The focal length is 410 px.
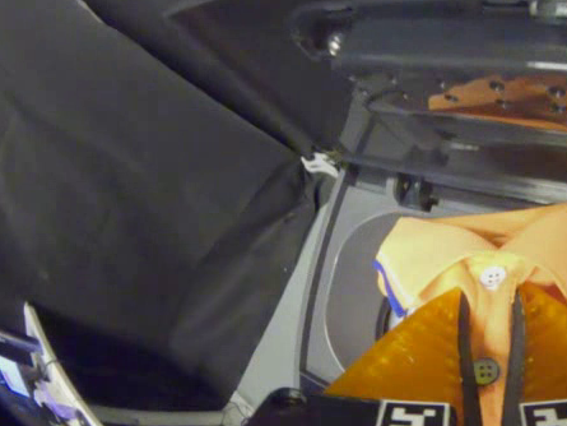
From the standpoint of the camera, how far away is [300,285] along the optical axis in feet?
4.473

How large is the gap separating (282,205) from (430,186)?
3.392 feet

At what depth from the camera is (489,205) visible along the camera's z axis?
0.839 feet

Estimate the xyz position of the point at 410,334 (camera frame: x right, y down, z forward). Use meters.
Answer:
(0.034, 0.043, 0.116)

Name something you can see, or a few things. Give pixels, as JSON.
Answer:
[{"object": "orange shirt", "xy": [561, 249]}]

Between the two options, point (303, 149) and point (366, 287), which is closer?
point (366, 287)

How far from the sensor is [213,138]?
3.398 ft

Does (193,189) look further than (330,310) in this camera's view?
Yes

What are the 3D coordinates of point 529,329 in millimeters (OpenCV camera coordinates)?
(66, 43, 102)

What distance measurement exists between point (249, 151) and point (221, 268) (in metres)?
0.458

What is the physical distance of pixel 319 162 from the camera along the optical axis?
4.134ft

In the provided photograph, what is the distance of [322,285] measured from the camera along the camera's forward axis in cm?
35.9

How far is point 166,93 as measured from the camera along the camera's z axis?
896 millimetres

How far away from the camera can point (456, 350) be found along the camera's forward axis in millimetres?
102

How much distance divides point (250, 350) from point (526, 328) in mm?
1538

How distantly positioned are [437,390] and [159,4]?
89.2cm

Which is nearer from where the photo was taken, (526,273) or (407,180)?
(526,273)

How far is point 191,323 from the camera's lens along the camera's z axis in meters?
1.336
